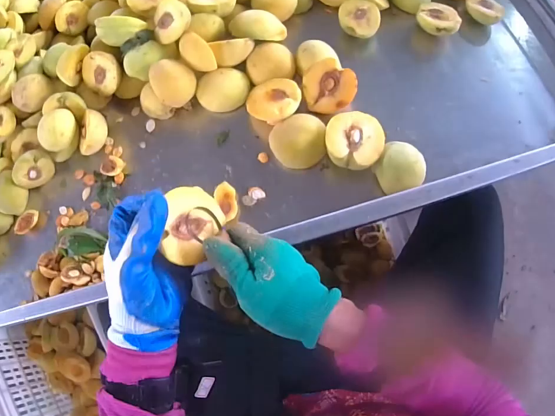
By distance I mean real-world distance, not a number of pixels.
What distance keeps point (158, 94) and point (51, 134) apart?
0.535ft

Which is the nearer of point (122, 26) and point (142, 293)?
point (142, 293)

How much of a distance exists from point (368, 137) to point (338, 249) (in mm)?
278

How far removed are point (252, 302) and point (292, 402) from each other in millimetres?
190

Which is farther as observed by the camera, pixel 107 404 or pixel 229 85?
pixel 229 85

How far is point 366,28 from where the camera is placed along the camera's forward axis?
0.473 metres

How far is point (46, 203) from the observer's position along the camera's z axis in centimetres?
48.6

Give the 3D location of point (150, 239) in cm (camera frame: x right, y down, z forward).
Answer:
(-9.5, 2.3, 25.9)

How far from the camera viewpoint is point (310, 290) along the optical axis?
0.900ft

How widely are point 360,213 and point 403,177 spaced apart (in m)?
0.075

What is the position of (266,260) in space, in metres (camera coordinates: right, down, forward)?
(-0.008, 0.041, 0.283)

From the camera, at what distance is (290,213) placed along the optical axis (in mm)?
441

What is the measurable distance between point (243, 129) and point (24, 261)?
395mm

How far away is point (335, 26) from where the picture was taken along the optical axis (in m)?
0.527

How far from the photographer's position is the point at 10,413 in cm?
52.3

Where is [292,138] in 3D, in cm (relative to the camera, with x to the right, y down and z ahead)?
(2.0, -8.3, 43.1)

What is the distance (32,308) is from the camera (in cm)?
38.1

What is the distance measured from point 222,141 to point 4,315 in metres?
0.393

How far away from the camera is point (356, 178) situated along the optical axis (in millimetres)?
456

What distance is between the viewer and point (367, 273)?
0.589 metres
